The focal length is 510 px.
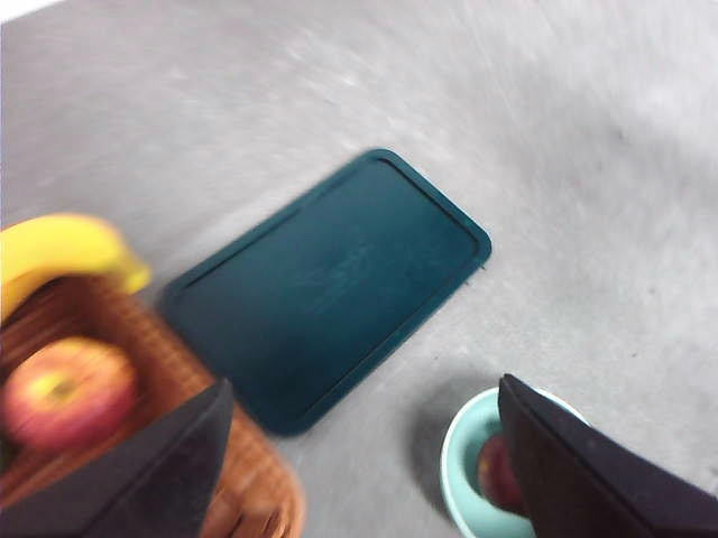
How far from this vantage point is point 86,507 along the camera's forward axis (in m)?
0.073

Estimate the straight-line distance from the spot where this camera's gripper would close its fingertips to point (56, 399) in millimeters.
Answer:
262

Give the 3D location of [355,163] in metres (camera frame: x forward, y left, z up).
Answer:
(0.503, 0.012, 0.106)

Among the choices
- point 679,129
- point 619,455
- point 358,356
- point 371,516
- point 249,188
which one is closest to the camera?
point 619,455

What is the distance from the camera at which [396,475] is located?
0.381 metres

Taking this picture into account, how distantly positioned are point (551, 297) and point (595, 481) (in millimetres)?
414

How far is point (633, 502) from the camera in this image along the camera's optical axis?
7.1 centimetres

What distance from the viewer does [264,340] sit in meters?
0.408

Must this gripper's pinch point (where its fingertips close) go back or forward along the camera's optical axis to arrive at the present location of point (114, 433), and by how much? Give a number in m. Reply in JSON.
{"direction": "forward", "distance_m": 0.206}

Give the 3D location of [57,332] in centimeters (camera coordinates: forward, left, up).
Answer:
(37.7, 22.8, -4.6)

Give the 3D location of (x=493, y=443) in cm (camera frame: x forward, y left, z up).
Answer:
(37.3, -9.2, -12.7)

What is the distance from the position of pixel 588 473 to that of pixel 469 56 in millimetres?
604

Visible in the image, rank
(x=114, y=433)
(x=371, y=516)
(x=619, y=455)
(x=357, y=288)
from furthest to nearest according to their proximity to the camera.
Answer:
(x=357, y=288)
(x=371, y=516)
(x=114, y=433)
(x=619, y=455)

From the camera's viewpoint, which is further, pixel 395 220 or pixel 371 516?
pixel 395 220

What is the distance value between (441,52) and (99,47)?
374 mm

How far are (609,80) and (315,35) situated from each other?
0.357 meters

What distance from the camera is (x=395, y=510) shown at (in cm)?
37.0

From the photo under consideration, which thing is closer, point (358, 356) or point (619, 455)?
point (619, 455)

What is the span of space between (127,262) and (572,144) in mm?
467

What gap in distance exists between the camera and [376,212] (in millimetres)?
482

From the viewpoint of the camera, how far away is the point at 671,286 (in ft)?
1.625

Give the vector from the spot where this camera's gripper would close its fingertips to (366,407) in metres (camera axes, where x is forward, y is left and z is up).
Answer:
(0.277, 0.002, -0.079)

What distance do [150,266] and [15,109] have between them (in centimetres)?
22.0

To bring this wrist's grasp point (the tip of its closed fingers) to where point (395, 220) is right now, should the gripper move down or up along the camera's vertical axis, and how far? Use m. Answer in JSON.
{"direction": "up", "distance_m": 0.077}

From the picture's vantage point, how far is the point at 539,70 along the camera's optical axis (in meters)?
0.613

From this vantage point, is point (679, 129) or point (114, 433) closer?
point (114, 433)

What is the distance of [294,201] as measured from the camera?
47.3 cm
